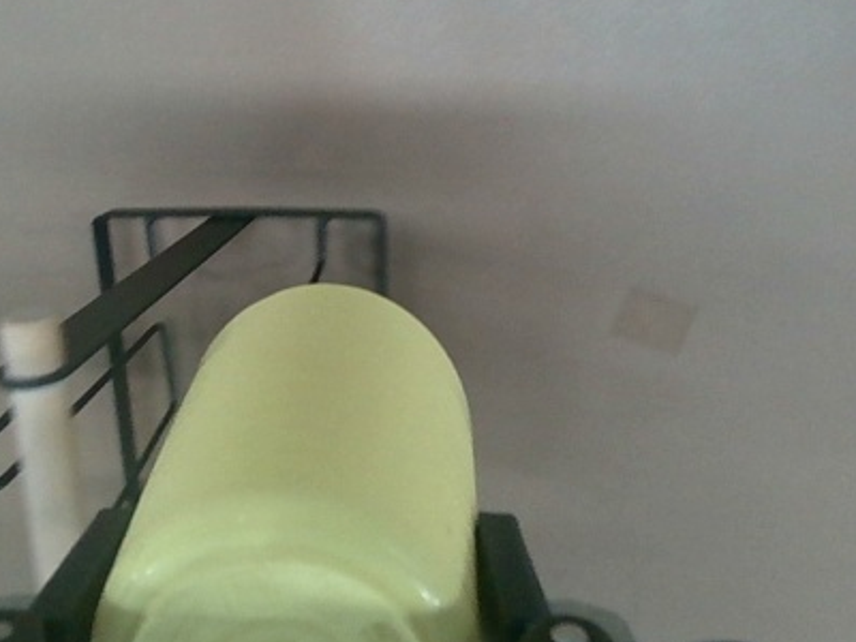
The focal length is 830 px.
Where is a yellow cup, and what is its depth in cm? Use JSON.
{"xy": [287, 610], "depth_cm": 11.9}
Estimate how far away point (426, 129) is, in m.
0.34
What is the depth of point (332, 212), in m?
0.36
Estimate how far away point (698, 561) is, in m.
0.38
